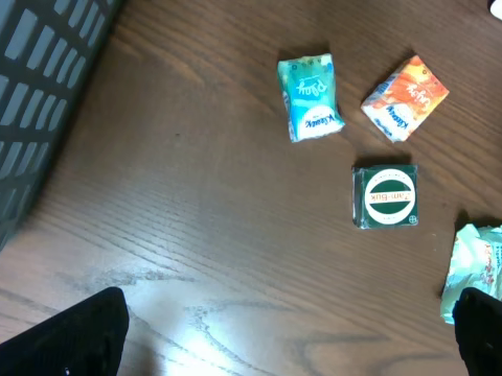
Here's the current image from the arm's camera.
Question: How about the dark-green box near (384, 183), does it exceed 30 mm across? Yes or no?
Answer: Yes

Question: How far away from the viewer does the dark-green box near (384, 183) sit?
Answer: 34.1 cm

